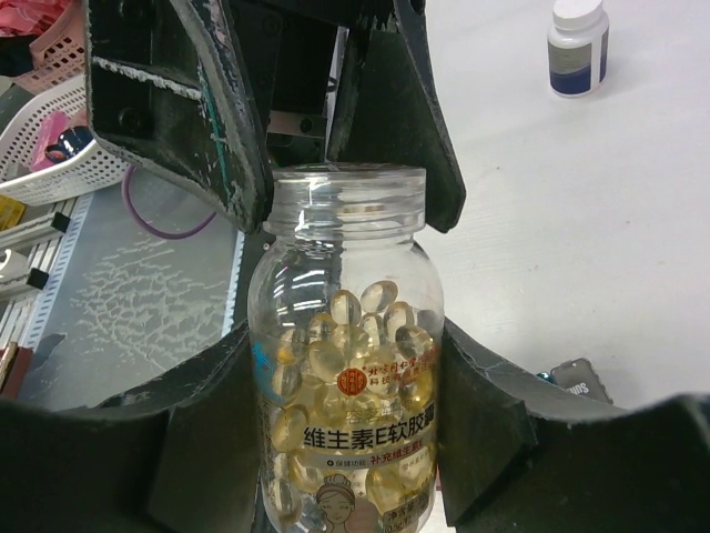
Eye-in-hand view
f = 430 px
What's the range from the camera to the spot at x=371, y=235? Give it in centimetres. 8.9 centimetres
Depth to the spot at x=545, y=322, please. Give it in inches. 13.7 inches
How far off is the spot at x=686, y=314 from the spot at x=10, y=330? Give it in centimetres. 84.8 centimetres
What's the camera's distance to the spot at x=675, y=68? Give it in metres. 0.400 metres
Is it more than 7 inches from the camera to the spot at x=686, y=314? yes
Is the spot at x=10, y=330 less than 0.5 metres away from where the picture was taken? no
